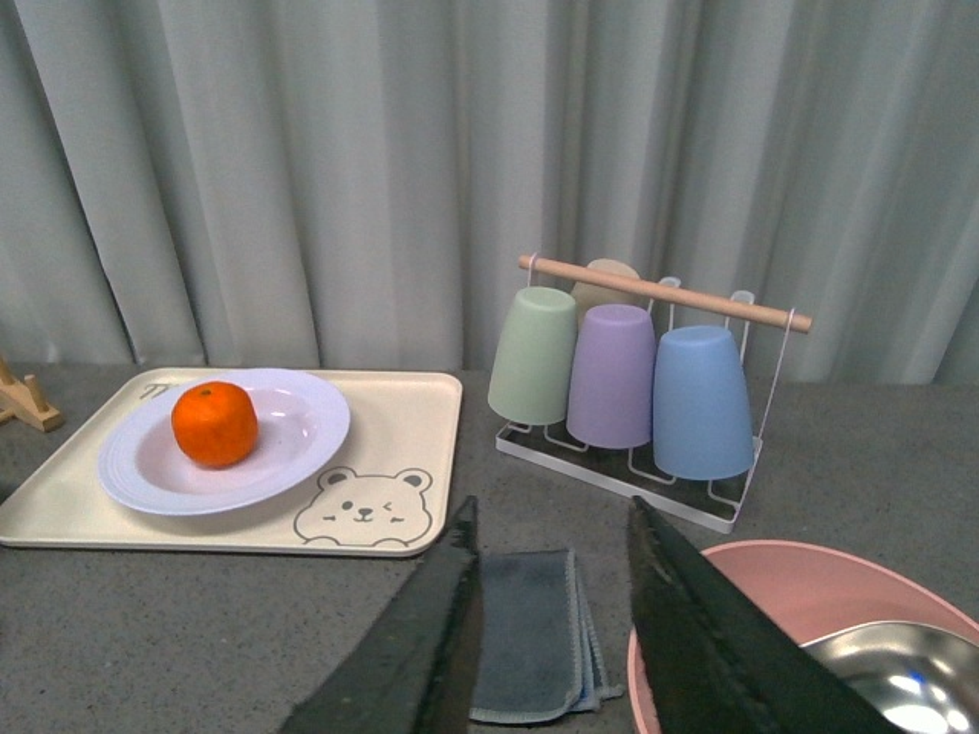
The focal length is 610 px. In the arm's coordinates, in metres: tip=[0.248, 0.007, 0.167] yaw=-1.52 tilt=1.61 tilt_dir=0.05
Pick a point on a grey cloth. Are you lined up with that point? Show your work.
Grey cloth: pixel (542, 665)
Going straight down, the gripper lands: below the picture
Gap right in the picture ≈ 0.020 m
Gap up in the picture ≈ 0.184 m
Picture right, in the arm's axes = (cos(yaw), sin(yaw)) = (cos(-1.52), sin(-1.52)) = (0.051, -0.999)
Picture up, in the arm's axes = (-sin(yaw), cos(yaw)) = (0.999, 0.051)
Move = gap right × picture right + gap up × picture up = 0.020 × (0.051, -0.999) + 0.184 × (0.999, 0.051) = (0.185, -0.011) m
Goal = tip + move = (0.248, 0.007) + (0.185, -0.011) = (0.433, -0.004) m
Distance to move = √(0.185² + (-0.011)²) = 0.185 m
Lined up (within 0.02 m)? 0.185 ≥ 0.02, so no
